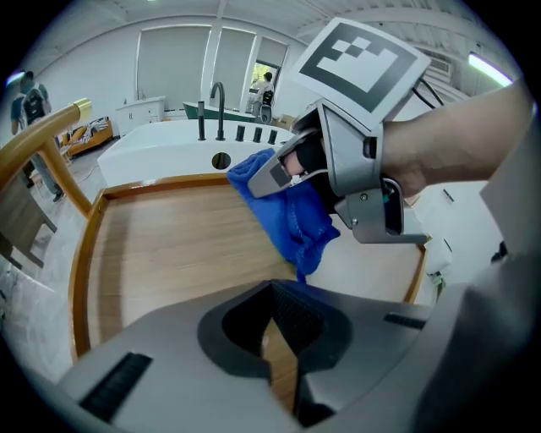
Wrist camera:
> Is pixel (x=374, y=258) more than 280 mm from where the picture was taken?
no
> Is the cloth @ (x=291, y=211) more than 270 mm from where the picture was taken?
no
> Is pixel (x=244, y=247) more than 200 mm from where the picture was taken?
no
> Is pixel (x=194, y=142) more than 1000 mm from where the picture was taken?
no
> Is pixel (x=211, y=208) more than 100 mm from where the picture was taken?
yes
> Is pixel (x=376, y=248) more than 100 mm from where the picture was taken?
yes
